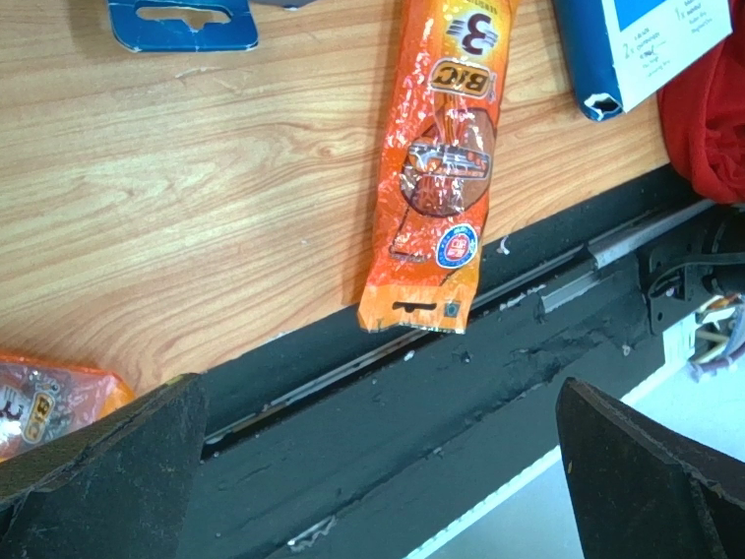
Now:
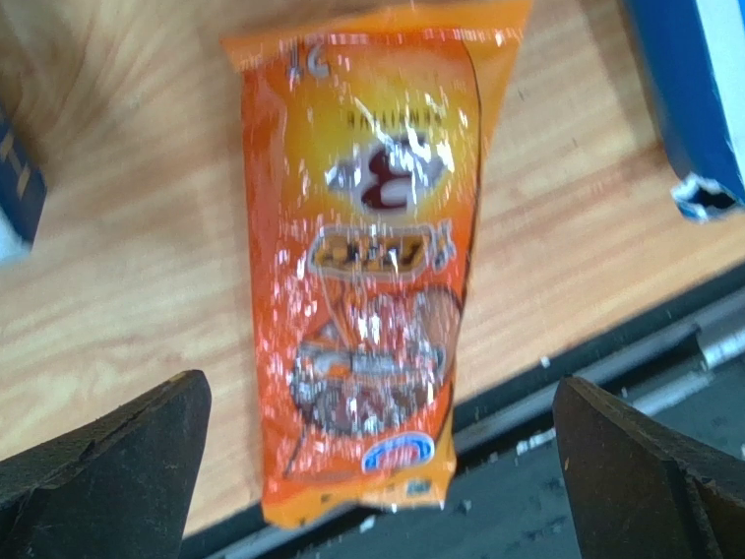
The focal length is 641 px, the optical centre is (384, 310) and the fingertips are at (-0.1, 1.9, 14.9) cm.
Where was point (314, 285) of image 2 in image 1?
[428, 97]
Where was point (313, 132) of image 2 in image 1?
out of view
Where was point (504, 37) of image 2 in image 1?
out of view
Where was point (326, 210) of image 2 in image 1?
[444, 46]
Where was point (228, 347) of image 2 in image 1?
[357, 154]
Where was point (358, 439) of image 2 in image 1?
[439, 221]
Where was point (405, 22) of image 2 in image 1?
out of view
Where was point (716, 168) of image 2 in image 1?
[606, 82]
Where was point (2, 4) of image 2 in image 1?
out of view
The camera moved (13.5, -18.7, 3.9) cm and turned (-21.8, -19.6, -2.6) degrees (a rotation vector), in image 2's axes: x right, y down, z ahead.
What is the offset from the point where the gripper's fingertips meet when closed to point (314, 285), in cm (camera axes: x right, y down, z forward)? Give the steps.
Same point in image 1: (428, 97)
Lens distortion: small
With the camera's turn undone = (428, 97) rotated by (21.8, 19.6, 2.6) degrees = (731, -270)
Parallax in y = -270 - 285 = -555 px
Pixels from centre = -270 - 310 = -580 px
Depth = (focal length * move down - pixels from centre * move ahead) / parallax = (641 * (-18.7) - (-580) * 3.9) / (-555) = (-11986.7 - (-2262)) / (-555) = -9724.7 / (-555) = 17.5 cm
Right of the camera = (x - centre x) * depth / focal length = (314 - 384) * 17.5 / 641 = -1.9 cm
Down from the camera = (y - centre y) * depth / focal length = (285 - 310) * 17.5 / 641 = -0.7 cm
From the fingertips = (right, down, depth) - fingertips = (-1.9, -0.7, 17.5) - (-0.1, 1.9, 14.9) = (-1.8, -2.6, 2.6) cm
Would the fingertips close on that exact spot? no
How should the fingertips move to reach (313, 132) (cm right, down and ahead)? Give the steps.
Same point in image 1: out of view, so can't triangulate
Depth by eye: about 14.9 cm
Right of the camera = (x - centre x) * depth / focal length = (313 - 384) * 14.9 / 641 = -1.7 cm
Down from the camera = (y - centre y) * depth / focal length = (132 - 310) * 14.9 / 641 = -4.1 cm
From the fingertips = (right, down, depth) - fingertips = (-1.7, -4.1, 14.9) - (-0.1, 1.9, 14.9) = (-1.6, -6.0, 0.0) cm
Would the fingertips close on that exact spot? no
